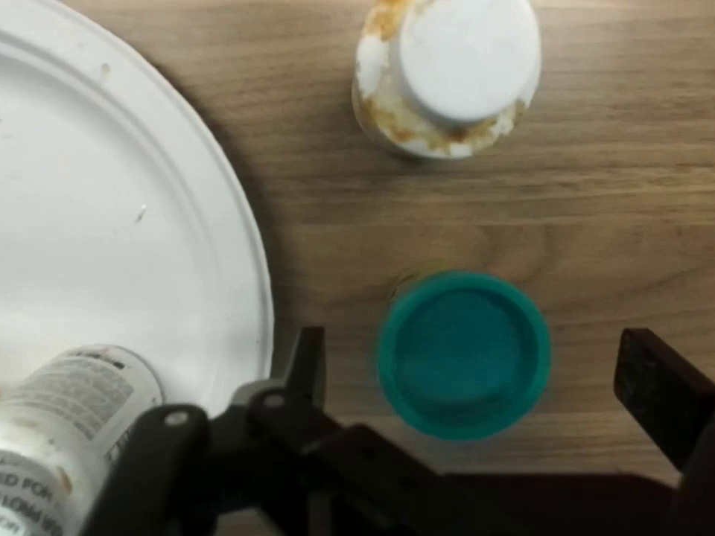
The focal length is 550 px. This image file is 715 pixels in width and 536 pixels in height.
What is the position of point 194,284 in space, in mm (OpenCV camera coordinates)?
(-60, 6, 203)

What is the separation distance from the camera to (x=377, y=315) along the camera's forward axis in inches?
8.32

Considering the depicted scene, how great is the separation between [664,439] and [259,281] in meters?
0.127

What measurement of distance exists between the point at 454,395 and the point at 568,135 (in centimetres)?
10.6

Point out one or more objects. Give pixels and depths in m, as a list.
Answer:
- green-lidded tub (463, 355): 0.162 m

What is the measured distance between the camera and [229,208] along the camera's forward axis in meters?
0.181

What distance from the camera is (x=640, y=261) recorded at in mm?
210

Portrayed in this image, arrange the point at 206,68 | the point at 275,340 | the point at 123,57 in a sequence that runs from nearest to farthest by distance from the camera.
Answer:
1. the point at 123,57
2. the point at 206,68
3. the point at 275,340

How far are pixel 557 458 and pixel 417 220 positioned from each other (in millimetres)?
117

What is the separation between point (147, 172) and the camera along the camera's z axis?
7.47 inches

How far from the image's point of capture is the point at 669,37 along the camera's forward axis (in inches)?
7.60

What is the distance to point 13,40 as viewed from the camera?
168 millimetres

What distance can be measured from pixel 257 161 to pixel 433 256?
7.4 centimetres

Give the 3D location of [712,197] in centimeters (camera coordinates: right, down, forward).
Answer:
(13.5, -2.7, 20.5)

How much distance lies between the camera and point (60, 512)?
14.2 cm

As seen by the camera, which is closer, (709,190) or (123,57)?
(123,57)

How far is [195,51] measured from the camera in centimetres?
19.0

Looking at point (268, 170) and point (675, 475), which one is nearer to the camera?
point (268, 170)
